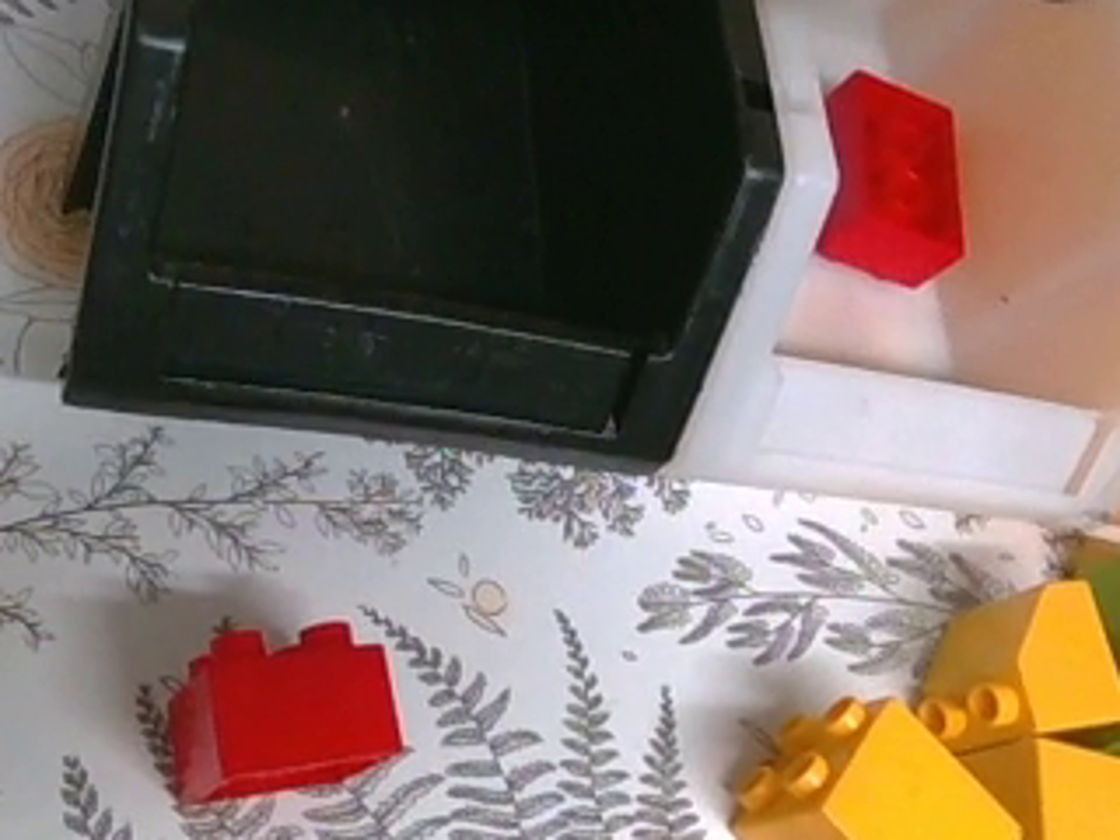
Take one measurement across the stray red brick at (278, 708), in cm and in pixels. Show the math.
Actual size ≈ 4.0 cm
Opposite edges: (169, 721), (395, 696)
Size in the image = √((395 - 169)² + (721 - 696)²) = 227 px
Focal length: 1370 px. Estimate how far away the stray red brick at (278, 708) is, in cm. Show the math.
Distance from the camera = focal length × actual size / size in the image = 1370 × 4.0 / 227 = 24.1 cm
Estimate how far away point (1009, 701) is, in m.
0.288
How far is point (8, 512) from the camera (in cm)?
25.0
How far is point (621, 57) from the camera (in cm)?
29.7
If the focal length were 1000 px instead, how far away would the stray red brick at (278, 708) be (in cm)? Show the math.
Distance from the camera = focal length × actual size / size in the image = 1000 × 4.0 / 227 = 17.6 cm
